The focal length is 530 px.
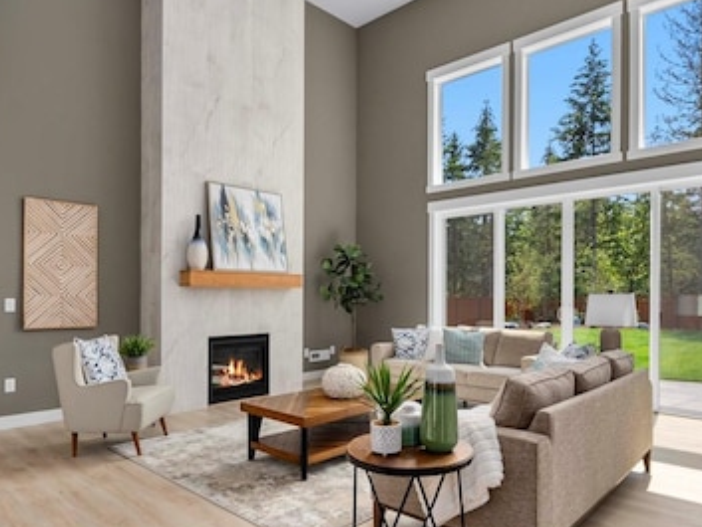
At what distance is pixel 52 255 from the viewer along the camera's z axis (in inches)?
200

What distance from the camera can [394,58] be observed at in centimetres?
785

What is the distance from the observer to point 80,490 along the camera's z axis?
10.4 ft

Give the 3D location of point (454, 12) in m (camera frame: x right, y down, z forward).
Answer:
(1.35, -3.19, 7.16)

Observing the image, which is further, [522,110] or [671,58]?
[522,110]

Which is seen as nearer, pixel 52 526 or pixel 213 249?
pixel 52 526

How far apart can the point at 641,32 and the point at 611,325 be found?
9.99ft

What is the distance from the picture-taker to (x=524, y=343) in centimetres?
557

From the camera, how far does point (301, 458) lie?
10.8ft

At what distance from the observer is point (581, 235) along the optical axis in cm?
581

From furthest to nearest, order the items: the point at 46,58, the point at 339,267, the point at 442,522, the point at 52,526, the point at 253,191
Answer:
the point at 339,267 → the point at 253,191 → the point at 46,58 → the point at 52,526 → the point at 442,522

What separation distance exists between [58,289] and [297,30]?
4.14 meters

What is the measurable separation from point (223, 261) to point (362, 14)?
4.51 meters

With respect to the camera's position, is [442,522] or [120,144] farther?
[120,144]

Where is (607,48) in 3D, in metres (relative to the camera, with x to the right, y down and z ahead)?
(2.74, -2.26, 5.85)

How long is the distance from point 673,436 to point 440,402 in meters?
3.48

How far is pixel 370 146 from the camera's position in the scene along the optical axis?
802 centimetres

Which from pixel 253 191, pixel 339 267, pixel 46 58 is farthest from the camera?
pixel 339 267

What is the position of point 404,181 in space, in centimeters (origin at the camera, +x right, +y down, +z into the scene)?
(76, -110, 753)

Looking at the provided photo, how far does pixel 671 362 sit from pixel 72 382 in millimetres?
5316

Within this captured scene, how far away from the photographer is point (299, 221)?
22.1 ft

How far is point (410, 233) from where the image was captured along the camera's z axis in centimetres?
737

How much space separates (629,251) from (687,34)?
215cm
